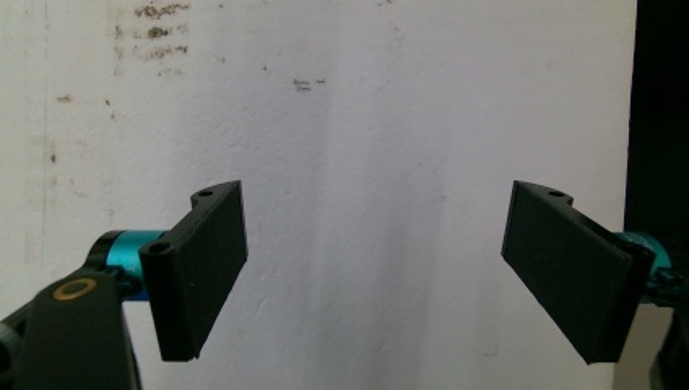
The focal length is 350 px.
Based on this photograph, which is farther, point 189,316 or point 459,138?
point 459,138

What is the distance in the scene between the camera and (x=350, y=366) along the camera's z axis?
18.0 cm

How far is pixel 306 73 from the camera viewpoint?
0.180m

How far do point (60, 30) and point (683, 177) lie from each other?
327mm

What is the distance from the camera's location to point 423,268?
0.585 feet

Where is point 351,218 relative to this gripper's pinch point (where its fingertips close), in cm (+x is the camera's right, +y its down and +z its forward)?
(-0.6, 0.4, 6.6)

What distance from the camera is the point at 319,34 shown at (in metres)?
0.179

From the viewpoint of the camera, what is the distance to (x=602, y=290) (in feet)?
0.236

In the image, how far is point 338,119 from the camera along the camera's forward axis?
0.179 metres

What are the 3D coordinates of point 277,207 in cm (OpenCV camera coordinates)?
(-3.5, 0.6, 18.1)

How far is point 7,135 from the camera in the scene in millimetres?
187

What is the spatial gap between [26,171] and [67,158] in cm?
2.3

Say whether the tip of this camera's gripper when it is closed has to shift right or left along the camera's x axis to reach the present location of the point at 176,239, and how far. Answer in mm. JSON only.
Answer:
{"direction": "left", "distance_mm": 44}

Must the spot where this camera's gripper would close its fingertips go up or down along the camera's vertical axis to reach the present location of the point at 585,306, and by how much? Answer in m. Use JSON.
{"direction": "down", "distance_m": 0.017}

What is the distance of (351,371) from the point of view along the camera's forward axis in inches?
7.10

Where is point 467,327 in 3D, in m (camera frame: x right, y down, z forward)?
(0.062, 0.067, 0.178)

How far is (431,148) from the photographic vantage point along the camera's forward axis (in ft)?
0.582

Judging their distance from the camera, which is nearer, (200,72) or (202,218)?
(202,218)

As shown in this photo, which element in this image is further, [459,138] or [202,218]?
[459,138]

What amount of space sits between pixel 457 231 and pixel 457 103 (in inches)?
2.54

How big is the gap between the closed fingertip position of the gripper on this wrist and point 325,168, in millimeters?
72

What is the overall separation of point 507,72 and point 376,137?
0.240ft

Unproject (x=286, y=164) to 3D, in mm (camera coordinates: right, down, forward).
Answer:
(-30, -15, 181)

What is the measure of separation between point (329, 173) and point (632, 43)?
16.3cm

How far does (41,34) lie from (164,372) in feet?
0.624
